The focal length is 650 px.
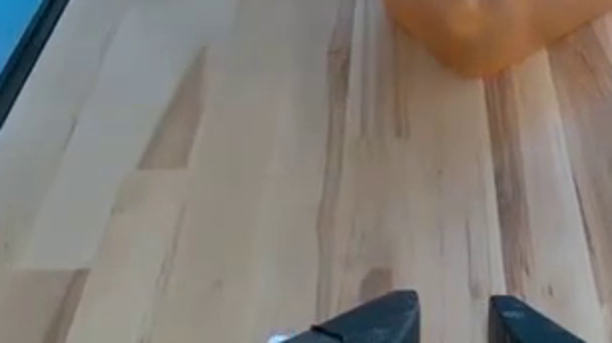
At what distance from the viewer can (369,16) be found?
467 mm

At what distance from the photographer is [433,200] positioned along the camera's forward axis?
0.35m

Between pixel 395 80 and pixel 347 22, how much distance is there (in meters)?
0.07

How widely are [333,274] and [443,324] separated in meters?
0.06

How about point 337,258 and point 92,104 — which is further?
point 92,104

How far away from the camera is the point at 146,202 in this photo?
1.270 feet

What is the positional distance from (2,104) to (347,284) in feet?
0.92

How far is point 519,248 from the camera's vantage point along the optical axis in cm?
32.1

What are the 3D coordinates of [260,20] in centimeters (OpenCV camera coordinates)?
(-3.1, -10.8, 48.4)

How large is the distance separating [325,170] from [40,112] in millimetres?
202

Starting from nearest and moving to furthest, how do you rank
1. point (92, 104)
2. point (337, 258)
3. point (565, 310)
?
1. point (565, 310)
2. point (337, 258)
3. point (92, 104)

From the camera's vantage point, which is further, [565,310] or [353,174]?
[353,174]

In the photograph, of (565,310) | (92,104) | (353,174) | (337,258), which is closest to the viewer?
(565,310)

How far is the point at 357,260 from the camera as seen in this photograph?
13.19 inches

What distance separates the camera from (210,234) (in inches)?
14.32

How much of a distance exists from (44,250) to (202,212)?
0.287 ft

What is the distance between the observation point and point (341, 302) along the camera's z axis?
1.051 feet

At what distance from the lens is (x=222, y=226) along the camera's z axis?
1.199 feet

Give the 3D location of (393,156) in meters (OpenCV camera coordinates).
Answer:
(0.053, -0.009, 0.377)

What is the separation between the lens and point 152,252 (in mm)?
363

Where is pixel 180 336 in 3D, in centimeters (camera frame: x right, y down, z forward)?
(-6.1, 8.1, 32.6)

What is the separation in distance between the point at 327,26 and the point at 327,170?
0.13 m

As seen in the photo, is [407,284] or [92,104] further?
[92,104]
